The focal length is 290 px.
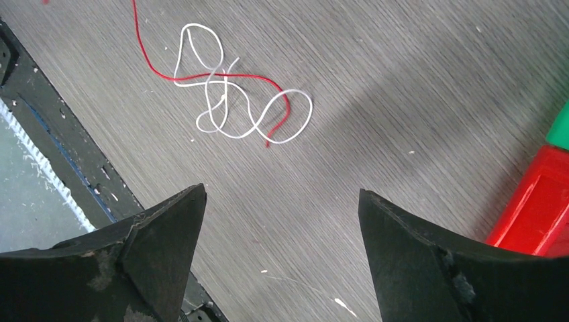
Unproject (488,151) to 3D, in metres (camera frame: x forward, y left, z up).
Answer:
(0.203, -0.142, 0.007)

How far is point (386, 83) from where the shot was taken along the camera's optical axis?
218mm

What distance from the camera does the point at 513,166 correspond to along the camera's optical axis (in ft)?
0.65

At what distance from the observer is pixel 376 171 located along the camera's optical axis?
0.778ft

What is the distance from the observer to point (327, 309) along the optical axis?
0.29 m

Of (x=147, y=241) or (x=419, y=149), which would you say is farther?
(x=419, y=149)

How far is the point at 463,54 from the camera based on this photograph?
0.636 feet

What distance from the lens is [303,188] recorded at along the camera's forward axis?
26.8cm

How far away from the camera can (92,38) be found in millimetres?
325

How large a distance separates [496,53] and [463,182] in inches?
3.54

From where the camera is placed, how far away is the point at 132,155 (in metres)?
0.35

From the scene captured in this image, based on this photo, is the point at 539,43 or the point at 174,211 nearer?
the point at 174,211

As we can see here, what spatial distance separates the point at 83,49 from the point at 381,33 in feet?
1.09

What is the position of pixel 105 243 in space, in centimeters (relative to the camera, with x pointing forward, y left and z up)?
(7.7, 4.8, -2.2)

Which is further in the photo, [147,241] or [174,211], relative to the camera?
[174,211]

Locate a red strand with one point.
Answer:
(235, 75)

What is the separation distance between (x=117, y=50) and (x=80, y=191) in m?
0.21

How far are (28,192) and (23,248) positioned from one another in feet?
0.45
